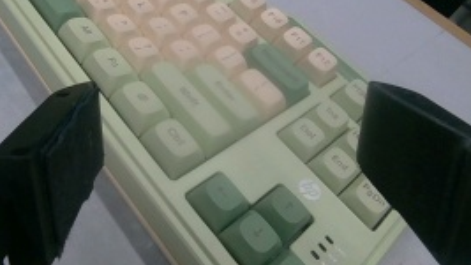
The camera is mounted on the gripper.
The real width of the green arrow key at [260, 228] is roughly 17 millimetres.
